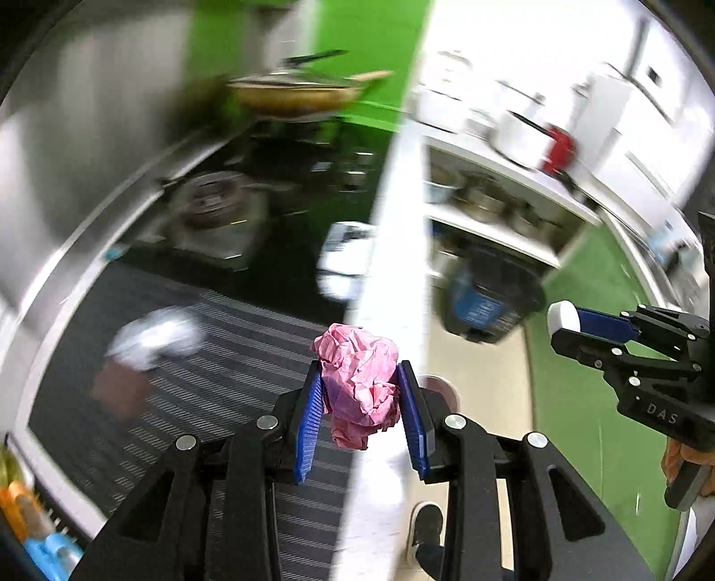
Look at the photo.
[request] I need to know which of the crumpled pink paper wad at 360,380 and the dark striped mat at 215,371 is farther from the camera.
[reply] dark striped mat
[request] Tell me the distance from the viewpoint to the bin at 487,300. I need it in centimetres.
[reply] 104.7
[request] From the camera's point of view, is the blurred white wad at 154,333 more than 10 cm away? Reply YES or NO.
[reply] YES
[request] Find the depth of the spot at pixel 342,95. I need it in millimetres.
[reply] 467
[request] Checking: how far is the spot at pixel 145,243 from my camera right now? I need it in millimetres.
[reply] 314
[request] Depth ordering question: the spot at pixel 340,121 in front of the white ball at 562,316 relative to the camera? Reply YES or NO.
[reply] NO
